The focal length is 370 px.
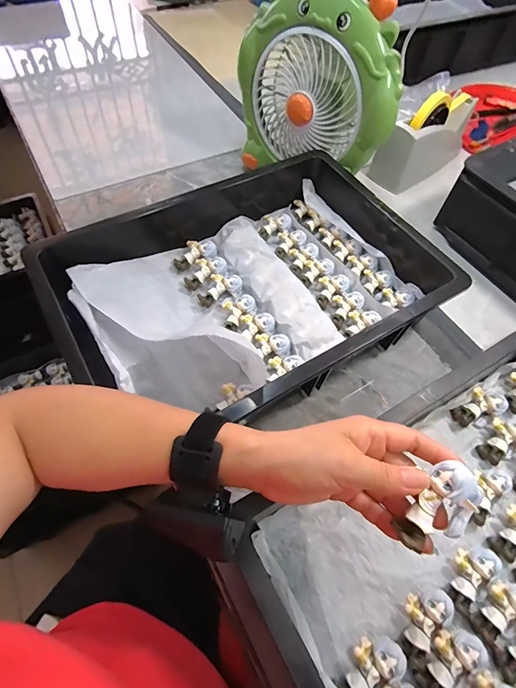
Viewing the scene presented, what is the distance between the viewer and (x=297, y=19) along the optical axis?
1.479ft

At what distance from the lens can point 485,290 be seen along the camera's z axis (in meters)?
0.550

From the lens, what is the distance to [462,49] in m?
0.806

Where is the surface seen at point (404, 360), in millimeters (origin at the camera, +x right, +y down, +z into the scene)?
(191, 21, 480)

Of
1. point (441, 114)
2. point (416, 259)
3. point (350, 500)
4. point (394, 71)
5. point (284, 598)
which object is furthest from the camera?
point (441, 114)

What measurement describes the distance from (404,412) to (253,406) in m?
0.144

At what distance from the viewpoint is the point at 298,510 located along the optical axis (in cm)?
36.6

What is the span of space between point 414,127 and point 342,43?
204 millimetres

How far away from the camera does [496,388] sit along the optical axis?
455 mm

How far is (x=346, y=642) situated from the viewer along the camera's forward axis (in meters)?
0.323

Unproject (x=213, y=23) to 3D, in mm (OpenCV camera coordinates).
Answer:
(-124, -887, 1021)

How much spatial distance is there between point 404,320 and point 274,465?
241 millimetres

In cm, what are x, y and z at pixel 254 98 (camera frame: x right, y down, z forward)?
(-0.6, -37.0, 55.6)

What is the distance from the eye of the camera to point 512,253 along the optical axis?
0.511m

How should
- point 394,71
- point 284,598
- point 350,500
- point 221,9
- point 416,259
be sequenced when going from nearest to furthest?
point 350,500
point 284,598
point 394,71
point 416,259
point 221,9

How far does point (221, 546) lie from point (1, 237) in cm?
173.1

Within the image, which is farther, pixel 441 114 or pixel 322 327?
pixel 441 114

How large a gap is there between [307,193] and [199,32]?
31.19 inches

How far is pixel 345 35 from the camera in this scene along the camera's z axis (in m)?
0.436

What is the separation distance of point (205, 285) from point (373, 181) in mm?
383

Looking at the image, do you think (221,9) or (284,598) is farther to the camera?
(221,9)

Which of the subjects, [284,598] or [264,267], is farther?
[264,267]

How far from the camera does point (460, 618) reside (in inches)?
13.50
